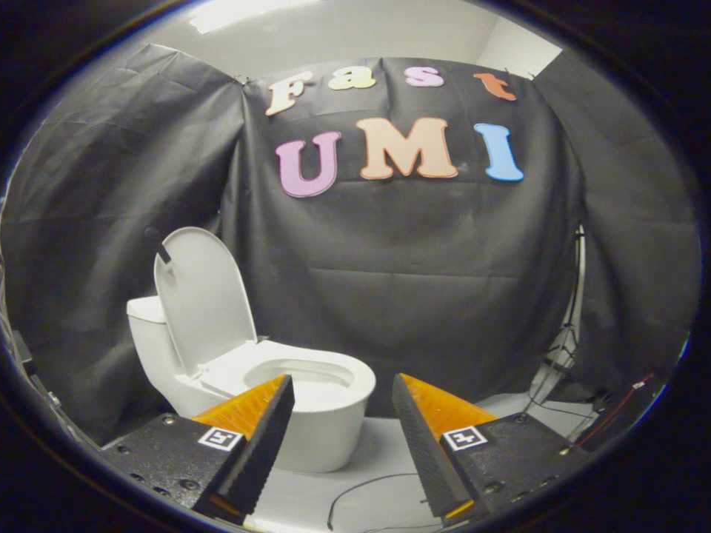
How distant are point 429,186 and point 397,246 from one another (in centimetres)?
26.0

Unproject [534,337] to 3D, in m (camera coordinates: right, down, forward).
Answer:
(0.695, 0.312, 0.686)

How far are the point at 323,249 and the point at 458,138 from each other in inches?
27.18

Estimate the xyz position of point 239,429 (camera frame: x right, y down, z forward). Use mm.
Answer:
(-55, 89, 76)

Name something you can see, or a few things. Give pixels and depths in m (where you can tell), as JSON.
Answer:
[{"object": "bright ceiling panel", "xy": [242, 11]}, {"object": "black cloth wall", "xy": [405, 281], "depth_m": 0.733}, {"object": "white toilet", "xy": [257, 369]}]

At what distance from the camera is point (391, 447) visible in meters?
0.466

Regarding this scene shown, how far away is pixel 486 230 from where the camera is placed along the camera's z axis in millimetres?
696

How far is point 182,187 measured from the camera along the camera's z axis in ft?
2.205

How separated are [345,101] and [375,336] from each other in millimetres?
1050

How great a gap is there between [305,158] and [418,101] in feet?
1.775

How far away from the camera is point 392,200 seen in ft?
2.417

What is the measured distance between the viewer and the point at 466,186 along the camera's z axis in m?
0.704

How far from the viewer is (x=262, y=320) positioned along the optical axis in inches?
31.63

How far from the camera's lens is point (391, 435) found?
1.725 ft

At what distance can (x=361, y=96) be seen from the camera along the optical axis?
737mm
